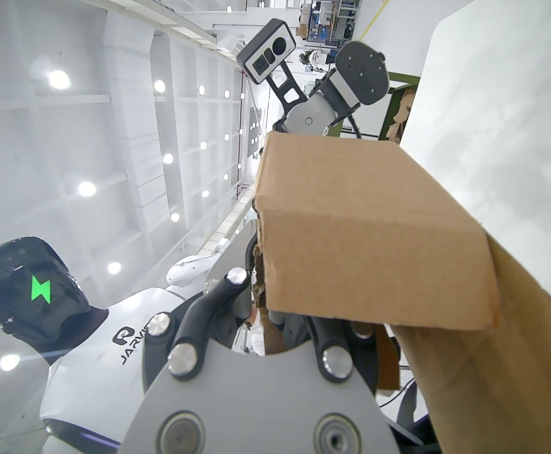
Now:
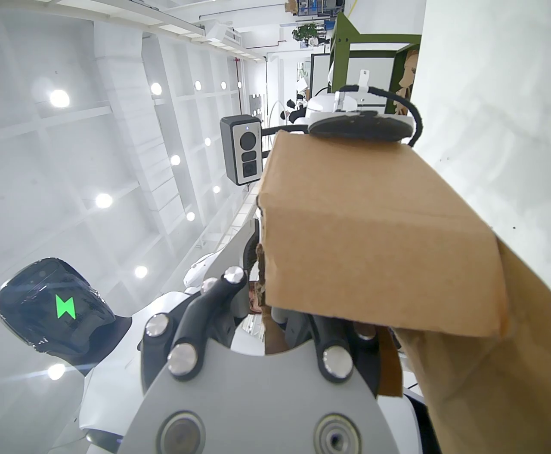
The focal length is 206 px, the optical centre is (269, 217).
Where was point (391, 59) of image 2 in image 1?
[389, 95]
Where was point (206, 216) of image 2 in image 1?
[191, 220]
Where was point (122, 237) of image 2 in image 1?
[100, 229]
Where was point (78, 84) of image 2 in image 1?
[81, 69]
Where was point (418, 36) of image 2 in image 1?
[417, 77]
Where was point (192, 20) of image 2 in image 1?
[205, 27]
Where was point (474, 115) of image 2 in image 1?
[458, 153]
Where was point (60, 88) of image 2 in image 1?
[61, 69]
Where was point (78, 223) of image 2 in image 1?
[56, 208]
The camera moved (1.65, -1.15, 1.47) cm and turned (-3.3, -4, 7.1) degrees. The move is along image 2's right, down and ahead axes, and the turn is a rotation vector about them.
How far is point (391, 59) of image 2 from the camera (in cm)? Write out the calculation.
Same point in image 1: (389, 95)
Lens distortion: too large to triangulate
Depth ≈ 78.7 cm
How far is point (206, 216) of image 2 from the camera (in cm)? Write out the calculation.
Same point in image 1: (191, 220)
Lens distortion: small
With the camera's turn undone = (191, 220) rotated by (3.3, 4, -7.1) degrees = (207, 217)
Shift in x = 207 - 206 = 1 px, too small to triangulate
Depth ≈ 547.1 cm
